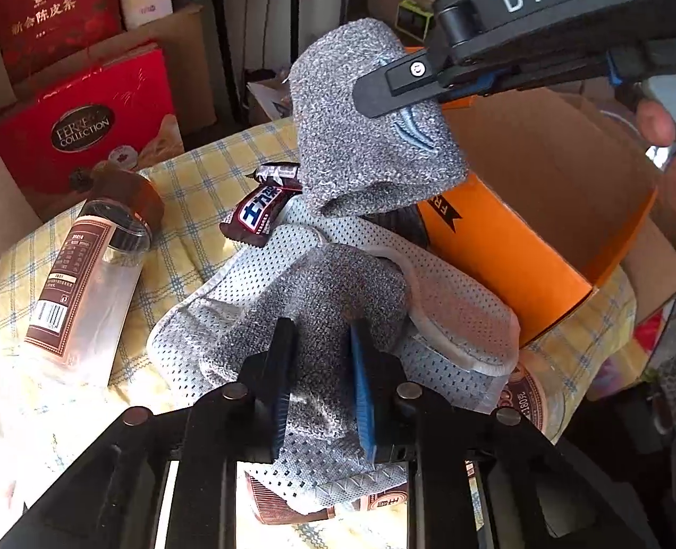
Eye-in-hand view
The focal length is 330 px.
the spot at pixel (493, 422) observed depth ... 6.8 centimetres
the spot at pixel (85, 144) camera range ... 37.0 centimetres
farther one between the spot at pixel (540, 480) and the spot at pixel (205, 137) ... the spot at pixel (205, 137)
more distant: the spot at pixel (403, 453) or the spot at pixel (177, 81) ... the spot at pixel (177, 81)
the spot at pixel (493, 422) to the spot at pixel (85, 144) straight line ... 57.3 centimetres
